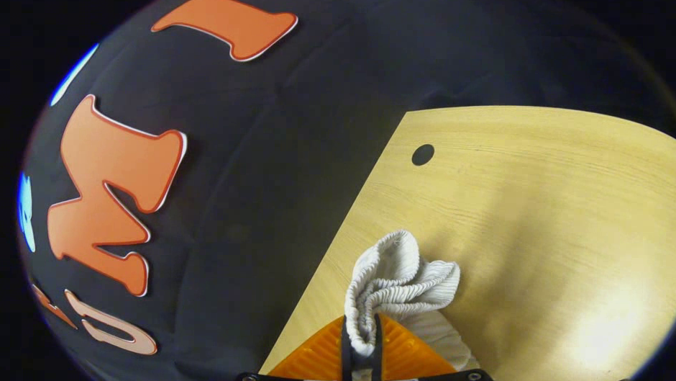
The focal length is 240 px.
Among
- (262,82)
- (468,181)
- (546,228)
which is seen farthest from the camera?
(262,82)

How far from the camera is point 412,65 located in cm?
46.2

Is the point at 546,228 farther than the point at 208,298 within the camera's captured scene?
No

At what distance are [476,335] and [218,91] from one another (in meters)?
0.494

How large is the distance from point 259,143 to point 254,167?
0.046 m

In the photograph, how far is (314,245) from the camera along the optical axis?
1.554ft

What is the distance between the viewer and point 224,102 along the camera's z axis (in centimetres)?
31.1

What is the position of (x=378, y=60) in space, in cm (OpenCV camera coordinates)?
(7.9, -32.4, 42.2)

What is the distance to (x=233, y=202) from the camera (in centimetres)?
36.8

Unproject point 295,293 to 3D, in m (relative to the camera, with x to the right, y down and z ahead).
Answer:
(-0.104, 0.267, 0.478)

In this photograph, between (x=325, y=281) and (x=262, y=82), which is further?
(x=325, y=281)

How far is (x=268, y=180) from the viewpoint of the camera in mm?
390

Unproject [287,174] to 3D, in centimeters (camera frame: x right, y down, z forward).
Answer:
(-9.1, -3.4, 40.6)

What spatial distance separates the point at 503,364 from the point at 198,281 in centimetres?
49.8

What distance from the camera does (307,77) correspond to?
0.365 meters

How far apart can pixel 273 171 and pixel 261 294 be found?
30.6cm

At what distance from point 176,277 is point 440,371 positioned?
463mm

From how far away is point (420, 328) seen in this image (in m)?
0.116

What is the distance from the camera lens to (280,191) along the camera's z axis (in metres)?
0.408

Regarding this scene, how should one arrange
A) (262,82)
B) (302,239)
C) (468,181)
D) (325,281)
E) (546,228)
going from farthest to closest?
(302,239)
(325,281)
(262,82)
(468,181)
(546,228)

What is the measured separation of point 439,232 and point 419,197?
79 millimetres

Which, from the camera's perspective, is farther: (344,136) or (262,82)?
(344,136)

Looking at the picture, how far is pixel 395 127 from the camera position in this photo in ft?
1.648
